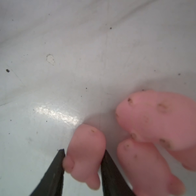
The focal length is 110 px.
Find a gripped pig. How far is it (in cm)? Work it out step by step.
Position in the image: (86, 141)
Edge pixels: (66, 153), (101, 158)
Size in pixels = √((101 − 66)² + (158 − 153)²) = 35 px
Actual size ≈ 2.7 cm
Distance = focal length × actual size / size in pixels = 110 × 2.7 / 35 = 8.5 cm
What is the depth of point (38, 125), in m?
0.117
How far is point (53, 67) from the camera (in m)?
0.104
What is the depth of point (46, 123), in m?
0.114
